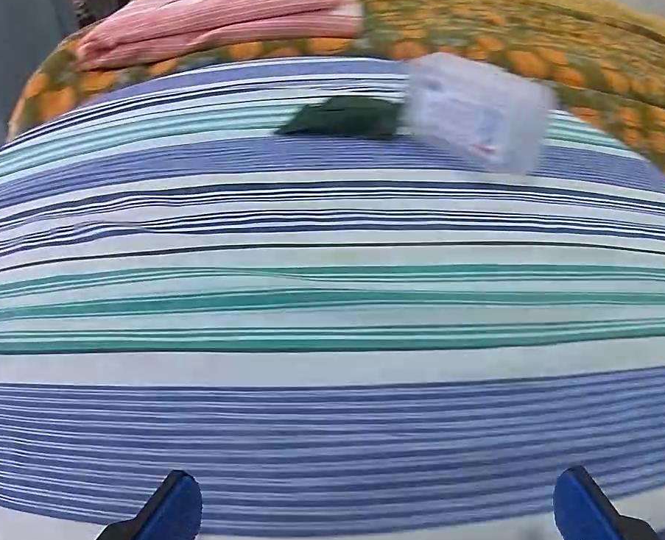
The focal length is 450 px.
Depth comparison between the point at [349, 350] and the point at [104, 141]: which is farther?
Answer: The point at [104, 141]
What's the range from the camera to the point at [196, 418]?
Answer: 14.0 centimeters
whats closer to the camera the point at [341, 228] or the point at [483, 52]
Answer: The point at [341, 228]
